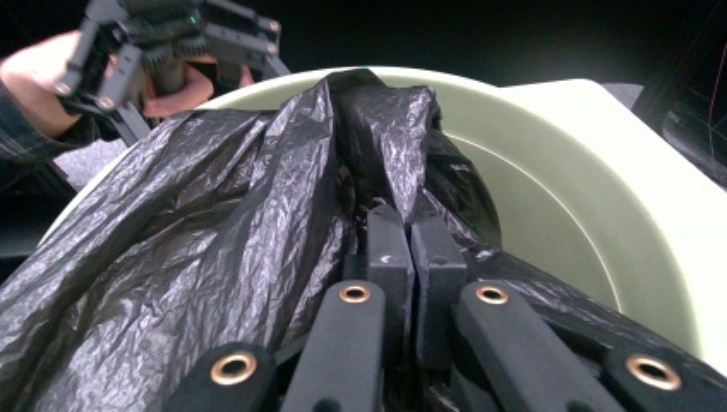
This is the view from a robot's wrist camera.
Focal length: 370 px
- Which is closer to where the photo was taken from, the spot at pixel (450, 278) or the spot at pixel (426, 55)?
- the spot at pixel (450, 278)
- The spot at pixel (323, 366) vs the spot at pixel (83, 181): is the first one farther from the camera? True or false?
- false
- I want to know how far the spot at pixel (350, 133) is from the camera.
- 137 mm
